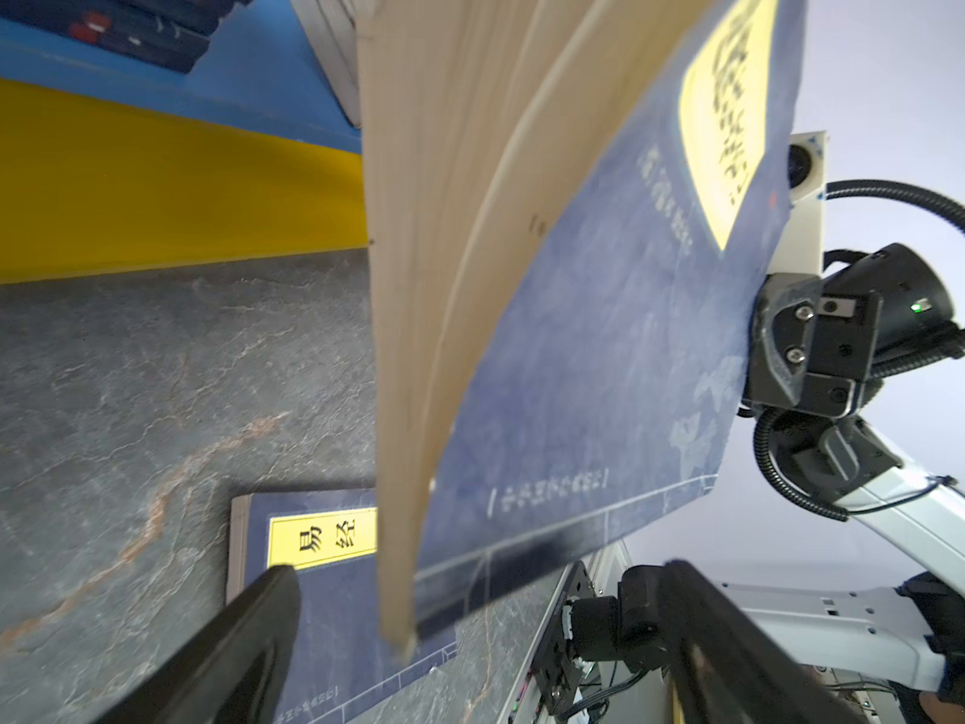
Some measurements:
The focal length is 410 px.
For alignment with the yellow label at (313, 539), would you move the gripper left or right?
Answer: Left for the yellow label at (313, 539).
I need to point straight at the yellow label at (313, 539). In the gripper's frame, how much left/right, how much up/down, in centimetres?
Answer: Go 10.2cm left and 13.4cm down.
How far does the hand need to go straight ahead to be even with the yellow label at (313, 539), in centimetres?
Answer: 13.0cm in the pointing direction.
